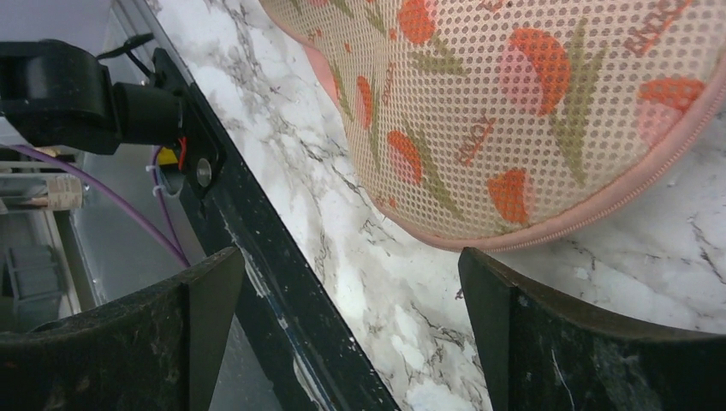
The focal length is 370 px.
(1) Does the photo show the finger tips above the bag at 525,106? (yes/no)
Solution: no
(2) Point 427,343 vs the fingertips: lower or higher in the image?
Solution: lower
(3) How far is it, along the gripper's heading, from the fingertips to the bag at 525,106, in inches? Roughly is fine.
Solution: 1
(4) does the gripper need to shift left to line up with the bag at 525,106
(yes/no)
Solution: no
